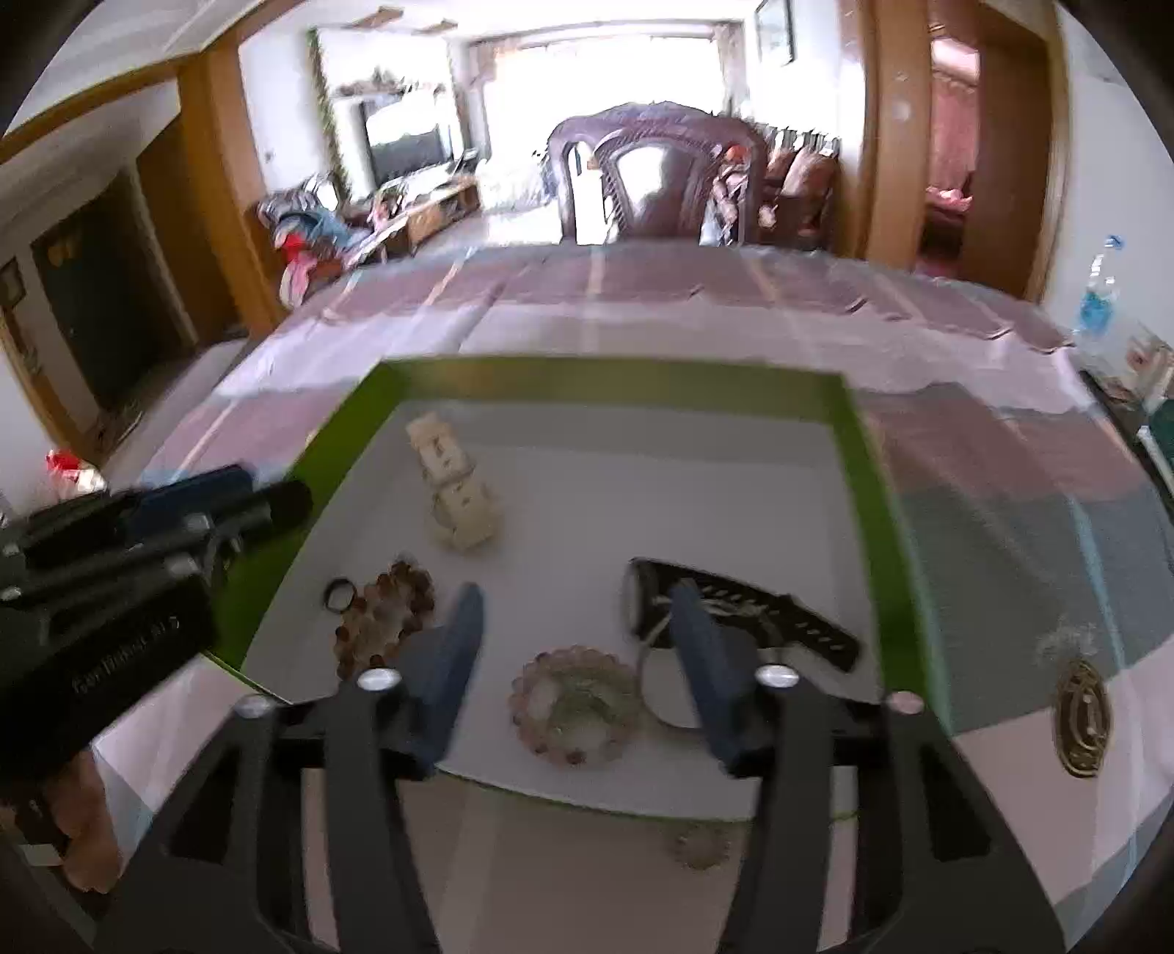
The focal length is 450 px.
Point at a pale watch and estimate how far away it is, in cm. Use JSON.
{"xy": [456, 492], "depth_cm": 20.5}
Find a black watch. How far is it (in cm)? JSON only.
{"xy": [742, 610], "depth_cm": 16.7}
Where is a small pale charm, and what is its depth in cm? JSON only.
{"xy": [701, 845], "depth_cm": 12.7}
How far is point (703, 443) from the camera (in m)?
0.254
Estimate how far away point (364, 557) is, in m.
0.240
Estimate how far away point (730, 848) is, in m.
0.123
